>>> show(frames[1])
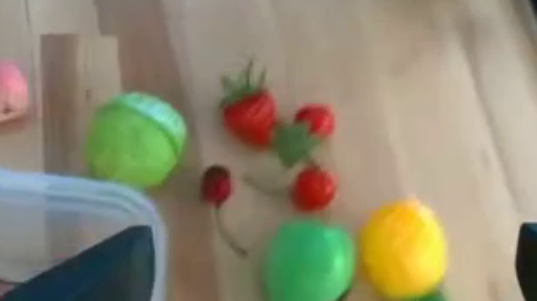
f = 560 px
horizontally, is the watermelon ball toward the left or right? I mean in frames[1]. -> Left.
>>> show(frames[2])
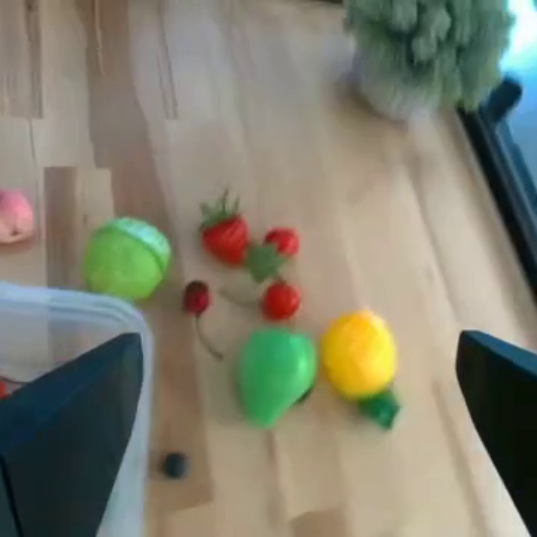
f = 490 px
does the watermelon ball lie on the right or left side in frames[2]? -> Left.
